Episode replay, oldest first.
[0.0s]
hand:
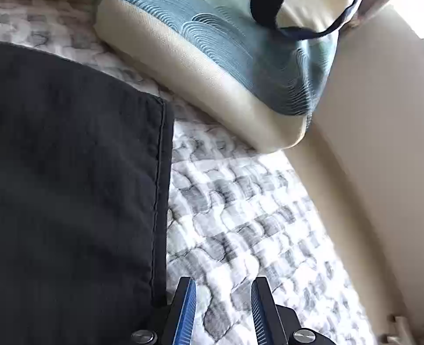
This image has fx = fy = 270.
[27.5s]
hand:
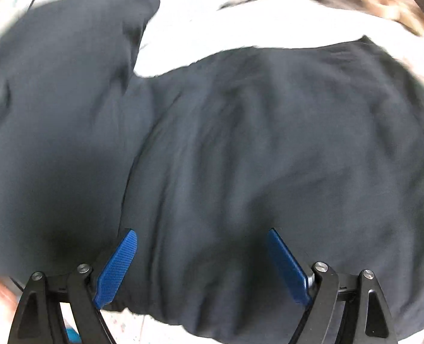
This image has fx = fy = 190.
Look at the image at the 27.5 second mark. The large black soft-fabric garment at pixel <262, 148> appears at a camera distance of fourteen centimetres.
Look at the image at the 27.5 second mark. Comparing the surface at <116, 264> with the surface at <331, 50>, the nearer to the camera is the surface at <116, 264>.
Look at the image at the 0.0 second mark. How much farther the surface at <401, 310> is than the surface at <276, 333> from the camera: one hundred sixty-three centimetres.
